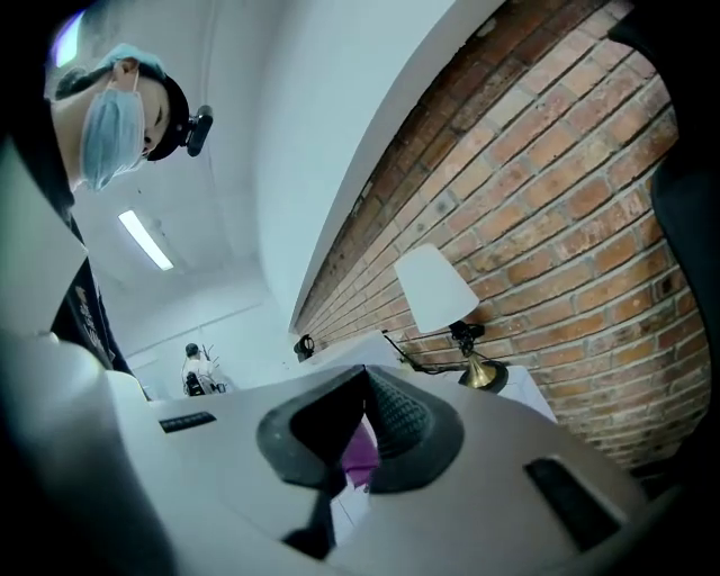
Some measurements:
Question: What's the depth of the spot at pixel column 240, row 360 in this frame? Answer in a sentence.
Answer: Measured from the camera, the spot at pixel column 240, row 360 is 2.273 m away.

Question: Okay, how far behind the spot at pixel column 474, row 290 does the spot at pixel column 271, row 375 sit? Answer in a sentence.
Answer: From the viewpoint, the spot at pixel column 271, row 375 is farther than the spot at pixel column 474, row 290 by approximately 1.973 m.

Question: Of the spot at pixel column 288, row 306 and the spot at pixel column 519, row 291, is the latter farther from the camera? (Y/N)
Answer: N

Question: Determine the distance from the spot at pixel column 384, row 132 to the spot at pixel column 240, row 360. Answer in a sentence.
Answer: Between the spot at pixel column 384, row 132 and the spot at pixel column 240, row 360, the distance is 3.281 m.

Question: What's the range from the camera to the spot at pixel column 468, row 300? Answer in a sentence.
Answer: The distance from the camera to the spot at pixel column 468, row 300 is 0.314 m.

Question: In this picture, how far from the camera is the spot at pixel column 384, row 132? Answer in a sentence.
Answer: The picture puts the spot at pixel column 384, row 132 at a depth of 0.348 m.

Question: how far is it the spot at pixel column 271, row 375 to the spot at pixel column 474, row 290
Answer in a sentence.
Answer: The straight-line distance between the spot at pixel column 271, row 375 and the spot at pixel column 474, row 290 is 3.059 m.

